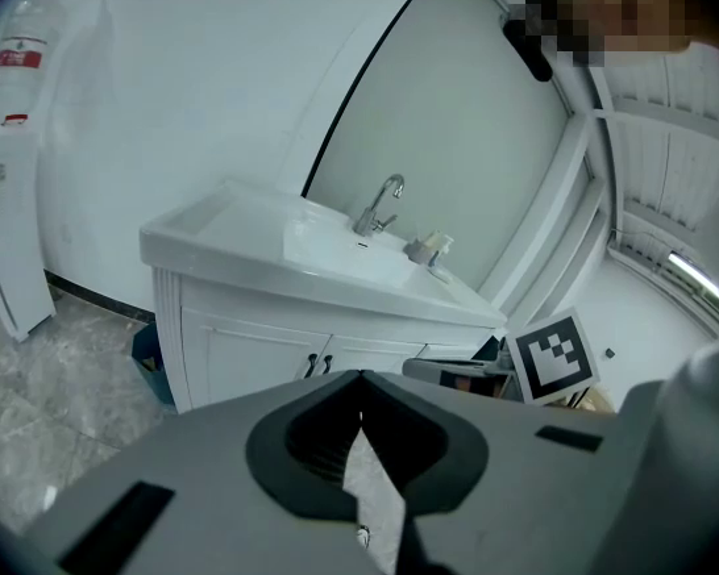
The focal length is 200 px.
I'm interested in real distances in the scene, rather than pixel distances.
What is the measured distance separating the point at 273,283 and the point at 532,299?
2795mm

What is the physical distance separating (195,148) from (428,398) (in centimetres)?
85.0

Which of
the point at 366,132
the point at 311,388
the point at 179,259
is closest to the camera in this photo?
the point at 311,388

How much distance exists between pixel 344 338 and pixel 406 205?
80.5 cm

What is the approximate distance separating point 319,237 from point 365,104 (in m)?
0.62

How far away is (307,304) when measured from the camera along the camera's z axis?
1.129 feet

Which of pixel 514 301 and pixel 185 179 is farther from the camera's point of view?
pixel 514 301

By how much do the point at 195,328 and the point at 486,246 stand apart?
166.9 cm

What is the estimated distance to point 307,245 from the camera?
0.60 m

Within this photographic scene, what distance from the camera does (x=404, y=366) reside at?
226 mm

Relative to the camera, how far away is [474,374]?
163mm

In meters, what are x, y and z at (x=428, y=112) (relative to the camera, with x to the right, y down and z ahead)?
(0.334, -0.829, 0.723)

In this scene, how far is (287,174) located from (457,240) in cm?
107.8

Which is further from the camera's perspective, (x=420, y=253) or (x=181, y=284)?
(x=420, y=253)

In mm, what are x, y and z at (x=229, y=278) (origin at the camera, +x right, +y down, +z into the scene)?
(-175, -11, 240)

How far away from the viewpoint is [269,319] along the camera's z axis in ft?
1.11

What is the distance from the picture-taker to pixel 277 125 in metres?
0.51

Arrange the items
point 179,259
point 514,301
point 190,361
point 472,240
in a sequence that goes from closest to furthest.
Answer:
point 179,259 → point 190,361 → point 472,240 → point 514,301

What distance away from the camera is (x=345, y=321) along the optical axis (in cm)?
39.7

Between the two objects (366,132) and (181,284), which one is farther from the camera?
(366,132)

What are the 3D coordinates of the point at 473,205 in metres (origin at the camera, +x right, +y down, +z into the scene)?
(0.718, -0.507, 1.094)

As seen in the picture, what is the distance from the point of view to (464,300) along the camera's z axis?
2.247ft

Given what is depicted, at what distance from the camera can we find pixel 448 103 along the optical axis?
0.71 meters
